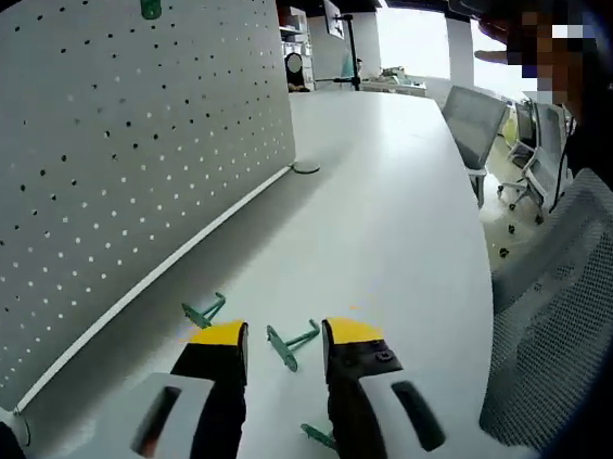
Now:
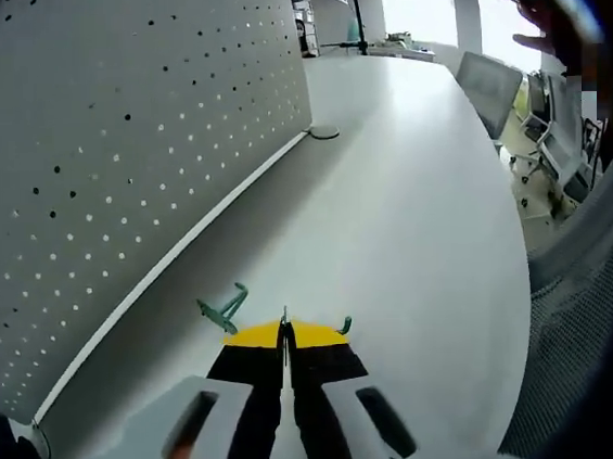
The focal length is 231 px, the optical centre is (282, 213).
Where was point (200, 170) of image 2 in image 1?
[192, 197]
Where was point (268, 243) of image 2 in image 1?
[247, 262]
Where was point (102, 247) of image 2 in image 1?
[104, 253]
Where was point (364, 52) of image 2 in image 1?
[356, 87]
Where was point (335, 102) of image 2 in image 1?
[321, 138]
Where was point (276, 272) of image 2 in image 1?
[252, 286]
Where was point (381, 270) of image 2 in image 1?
[344, 287]
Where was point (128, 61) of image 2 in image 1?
[137, 96]
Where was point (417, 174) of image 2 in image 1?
[388, 204]
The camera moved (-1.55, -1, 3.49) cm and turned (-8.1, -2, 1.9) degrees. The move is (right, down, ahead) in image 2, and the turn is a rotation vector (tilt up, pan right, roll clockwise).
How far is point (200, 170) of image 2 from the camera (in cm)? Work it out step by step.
Same point in image 1: (192, 197)
Lens distortion: small
With the camera's turn undone = (192, 197) rotated by (8.1, 2, -1.9) degrees = (199, 167)
Disparity in y = 167 - 170 = -3 px, too small to triangulate
Depth ≈ 23.7 cm
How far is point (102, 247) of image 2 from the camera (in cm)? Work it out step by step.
Same point in image 1: (104, 253)
Lens distortion: too large to triangulate
Depth ≈ 16.0 cm
